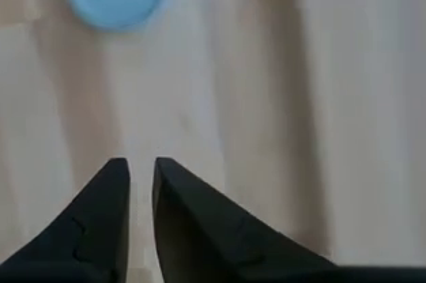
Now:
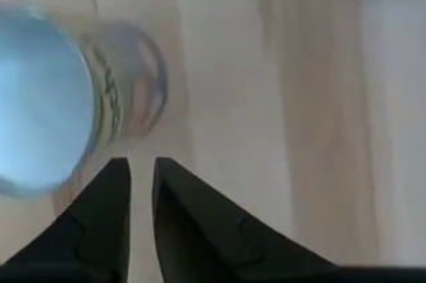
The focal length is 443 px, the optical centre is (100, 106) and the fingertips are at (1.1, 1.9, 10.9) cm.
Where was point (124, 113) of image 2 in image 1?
out of view
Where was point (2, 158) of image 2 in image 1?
out of view
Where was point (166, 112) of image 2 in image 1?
out of view
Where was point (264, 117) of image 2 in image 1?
[50, 124]
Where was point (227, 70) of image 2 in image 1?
[22, 93]
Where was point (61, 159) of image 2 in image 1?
out of view
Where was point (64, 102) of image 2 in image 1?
out of view
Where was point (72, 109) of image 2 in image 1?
out of view
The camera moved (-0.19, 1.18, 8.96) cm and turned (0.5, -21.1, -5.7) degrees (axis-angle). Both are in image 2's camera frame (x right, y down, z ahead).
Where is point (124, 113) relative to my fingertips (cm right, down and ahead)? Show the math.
In image 1: out of view, so can't triangulate
Estimated depth ~ 17.7 cm
Right of the camera = (x - centre x) * depth / focal length = (124 - 100) * 17.7 / 443 = 1.0 cm
Down from the camera = (y - centre y) * depth / focal length = (113 - 106) * 17.7 / 443 = 0.3 cm
Offset = (right, down, depth) - fingertips = (1.0, 0.3, 17.7) - (1.1, 1.9, 10.9) = (-0.1, -1.6, 6.8) cm
Between the fingers? no
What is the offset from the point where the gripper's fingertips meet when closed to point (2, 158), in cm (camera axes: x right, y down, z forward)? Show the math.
In image 1: out of view, so can't triangulate
Estimated depth ~ 15.6 cm
Right of the camera = (x - centre x) * depth / focal length = (2 - 100) * 15.6 / 443 = -3.5 cm
Down from the camera = (y - centre y) * depth / focal length = (158 - 106) * 15.6 / 443 = 1.8 cm
Offset = (right, down, depth) - fingertips = (-3.5, 1.8, 15.6) - (1.1, 1.9, 10.9) = (-4.6, -0.1, 4.7) cm
Between the fingers? no
